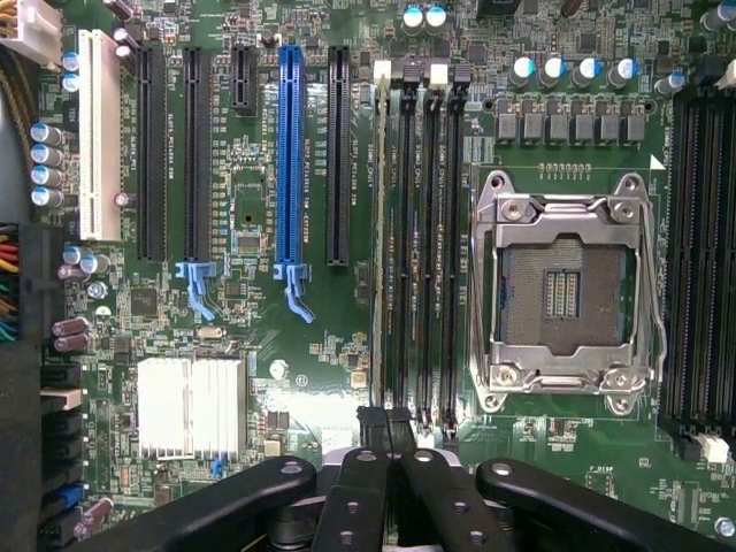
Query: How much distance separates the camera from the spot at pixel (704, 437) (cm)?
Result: Estimated at 17.9 cm.
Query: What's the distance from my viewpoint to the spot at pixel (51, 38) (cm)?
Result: The depth is 19.2 cm.
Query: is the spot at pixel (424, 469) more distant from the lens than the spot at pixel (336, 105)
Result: No.
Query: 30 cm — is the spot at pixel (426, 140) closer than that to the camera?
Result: Yes.
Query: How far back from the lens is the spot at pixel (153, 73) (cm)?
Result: Approximately 19.1 cm.
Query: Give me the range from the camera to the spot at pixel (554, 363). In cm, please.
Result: 19.0 cm, roughly.
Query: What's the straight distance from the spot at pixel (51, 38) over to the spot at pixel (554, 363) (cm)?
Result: ~25.6 cm
